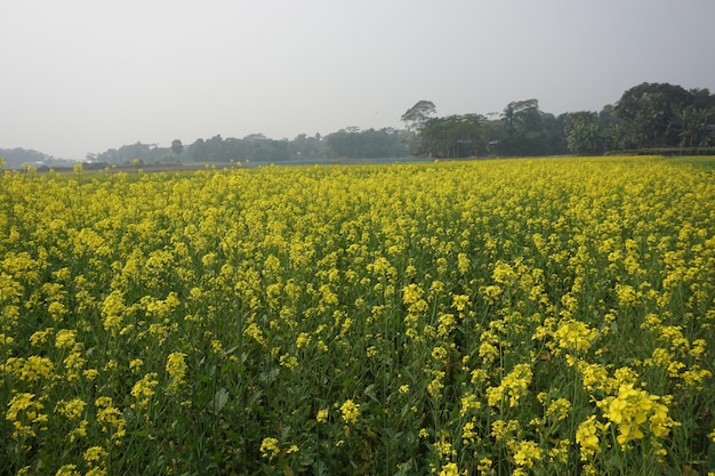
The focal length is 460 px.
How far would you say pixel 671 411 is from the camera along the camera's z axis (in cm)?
283

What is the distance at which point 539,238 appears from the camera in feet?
18.7

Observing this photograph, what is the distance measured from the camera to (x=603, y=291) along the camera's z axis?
489 centimetres

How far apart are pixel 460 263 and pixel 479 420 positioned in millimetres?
1935

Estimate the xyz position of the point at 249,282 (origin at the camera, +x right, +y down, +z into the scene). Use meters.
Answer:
(-1.00, 0.41, 4.23)

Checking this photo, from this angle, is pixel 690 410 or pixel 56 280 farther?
pixel 56 280

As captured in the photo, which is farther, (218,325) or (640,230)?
(640,230)

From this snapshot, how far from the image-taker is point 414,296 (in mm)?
3268

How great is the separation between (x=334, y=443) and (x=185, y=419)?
904mm

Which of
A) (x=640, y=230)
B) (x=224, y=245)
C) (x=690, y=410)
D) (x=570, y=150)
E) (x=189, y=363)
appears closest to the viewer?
(x=690, y=410)

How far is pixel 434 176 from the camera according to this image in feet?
49.3

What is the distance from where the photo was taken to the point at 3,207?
8.86 meters

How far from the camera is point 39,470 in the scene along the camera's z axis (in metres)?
2.31

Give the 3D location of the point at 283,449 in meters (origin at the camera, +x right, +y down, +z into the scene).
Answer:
(-0.48, 1.37, 2.96)

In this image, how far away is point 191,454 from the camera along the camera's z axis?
2453 mm

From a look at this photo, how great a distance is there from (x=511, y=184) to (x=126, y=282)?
34.2 ft

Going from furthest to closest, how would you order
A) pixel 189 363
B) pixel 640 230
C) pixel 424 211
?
1. pixel 424 211
2. pixel 640 230
3. pixel 189 363

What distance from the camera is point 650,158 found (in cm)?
3145

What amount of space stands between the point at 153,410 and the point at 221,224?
4335 mm

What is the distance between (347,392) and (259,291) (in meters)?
1.49

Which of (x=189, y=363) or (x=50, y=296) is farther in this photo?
(x=50, y=296)

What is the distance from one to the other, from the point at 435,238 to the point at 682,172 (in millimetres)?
13131

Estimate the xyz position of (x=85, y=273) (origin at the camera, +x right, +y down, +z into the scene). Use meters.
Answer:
(-3.05, 0.40, 5.12)
